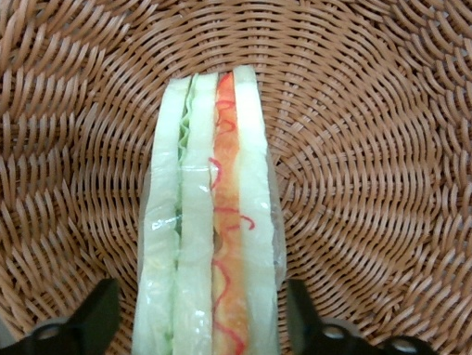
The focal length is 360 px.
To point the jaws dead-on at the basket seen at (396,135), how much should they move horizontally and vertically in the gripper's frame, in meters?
0.11 m to the right and 0.07 m up
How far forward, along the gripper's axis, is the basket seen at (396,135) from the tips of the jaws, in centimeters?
5 cm
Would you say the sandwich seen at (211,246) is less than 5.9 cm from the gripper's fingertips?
yes
